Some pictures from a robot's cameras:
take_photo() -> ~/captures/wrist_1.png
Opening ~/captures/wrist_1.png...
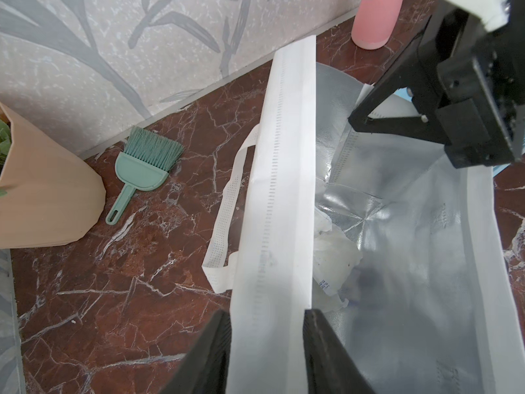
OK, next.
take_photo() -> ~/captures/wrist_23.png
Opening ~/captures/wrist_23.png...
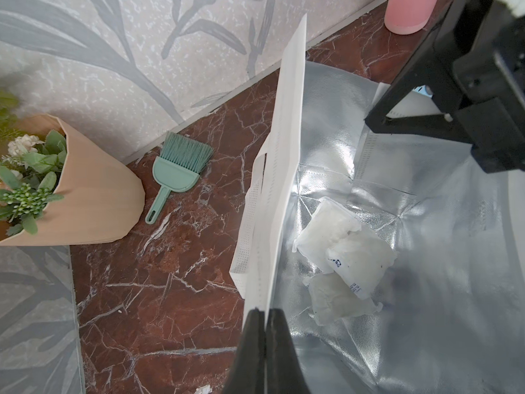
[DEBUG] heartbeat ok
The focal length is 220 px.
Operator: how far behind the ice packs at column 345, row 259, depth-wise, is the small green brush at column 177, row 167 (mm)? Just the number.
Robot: 185
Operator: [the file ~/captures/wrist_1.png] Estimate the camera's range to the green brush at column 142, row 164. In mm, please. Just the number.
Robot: 459
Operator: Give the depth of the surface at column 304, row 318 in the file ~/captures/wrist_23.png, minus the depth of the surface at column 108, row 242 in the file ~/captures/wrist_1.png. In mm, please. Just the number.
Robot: -99
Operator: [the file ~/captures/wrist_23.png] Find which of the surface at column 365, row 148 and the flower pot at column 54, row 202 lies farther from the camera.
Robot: flower pot at column 54, row 202
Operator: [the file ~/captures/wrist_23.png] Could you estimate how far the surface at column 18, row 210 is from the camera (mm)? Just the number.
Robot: 287
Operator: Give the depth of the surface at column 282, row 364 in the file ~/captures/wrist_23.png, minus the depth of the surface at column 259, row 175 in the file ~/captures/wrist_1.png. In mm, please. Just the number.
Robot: -70
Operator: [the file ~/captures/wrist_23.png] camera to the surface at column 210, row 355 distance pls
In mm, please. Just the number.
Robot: 374
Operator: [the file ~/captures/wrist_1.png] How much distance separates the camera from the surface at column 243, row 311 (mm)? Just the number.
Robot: 106
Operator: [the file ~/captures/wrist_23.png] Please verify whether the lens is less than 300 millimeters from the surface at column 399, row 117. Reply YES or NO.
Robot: YES.
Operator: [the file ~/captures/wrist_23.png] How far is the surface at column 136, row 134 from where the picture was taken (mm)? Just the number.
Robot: 527
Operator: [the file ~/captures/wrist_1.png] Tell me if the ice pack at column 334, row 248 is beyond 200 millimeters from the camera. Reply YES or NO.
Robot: YES.
